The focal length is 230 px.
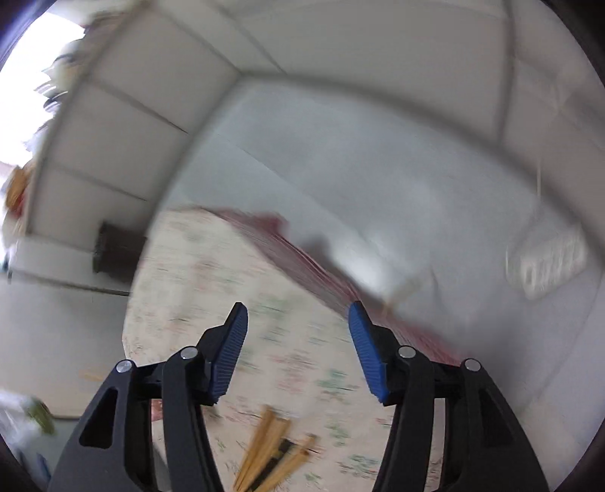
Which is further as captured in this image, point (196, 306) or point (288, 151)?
point (288, 151)

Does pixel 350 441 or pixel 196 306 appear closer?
pixel 350 441

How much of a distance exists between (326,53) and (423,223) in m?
0.471

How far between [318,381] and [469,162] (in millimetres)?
506

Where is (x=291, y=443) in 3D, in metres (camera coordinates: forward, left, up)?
(0.218, 0.008, -0.242)

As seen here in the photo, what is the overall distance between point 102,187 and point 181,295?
0.890 m

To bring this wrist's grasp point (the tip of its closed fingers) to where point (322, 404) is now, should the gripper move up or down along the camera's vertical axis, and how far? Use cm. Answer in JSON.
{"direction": "down", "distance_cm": 13.0}

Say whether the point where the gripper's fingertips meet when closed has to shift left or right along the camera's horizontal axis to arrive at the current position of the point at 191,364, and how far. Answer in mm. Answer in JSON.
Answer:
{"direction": "left", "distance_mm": 38}

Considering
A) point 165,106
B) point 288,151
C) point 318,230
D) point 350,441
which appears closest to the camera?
point 350,441

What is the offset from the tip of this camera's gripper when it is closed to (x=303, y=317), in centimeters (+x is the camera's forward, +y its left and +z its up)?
(11.3, -0.4, -3.5)

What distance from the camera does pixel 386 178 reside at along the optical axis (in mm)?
488

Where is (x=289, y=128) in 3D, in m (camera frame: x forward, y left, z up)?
(0.692, 0.029, 0.399)

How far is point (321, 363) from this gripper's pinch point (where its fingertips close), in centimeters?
12.5

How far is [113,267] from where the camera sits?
785 mm

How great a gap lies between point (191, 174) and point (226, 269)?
903mm

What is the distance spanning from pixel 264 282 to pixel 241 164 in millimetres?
653

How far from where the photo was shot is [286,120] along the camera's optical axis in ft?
2.323

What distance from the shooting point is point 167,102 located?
0.769m

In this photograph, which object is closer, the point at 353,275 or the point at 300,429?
the point at 300,429

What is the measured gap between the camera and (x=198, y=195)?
931 mm

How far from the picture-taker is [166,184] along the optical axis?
3.337 ft

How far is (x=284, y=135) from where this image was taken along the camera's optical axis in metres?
0.697

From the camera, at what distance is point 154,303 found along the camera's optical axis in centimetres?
44.4

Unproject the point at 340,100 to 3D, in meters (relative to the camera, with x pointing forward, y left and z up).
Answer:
(0.597, -0.130, 0.457)

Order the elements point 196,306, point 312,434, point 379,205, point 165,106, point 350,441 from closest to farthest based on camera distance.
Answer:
point 350,441, point 312,434, point 196,306, point 379,205, point 165,106

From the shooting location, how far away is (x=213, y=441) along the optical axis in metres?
0.295

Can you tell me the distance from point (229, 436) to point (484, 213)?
617 millimetres
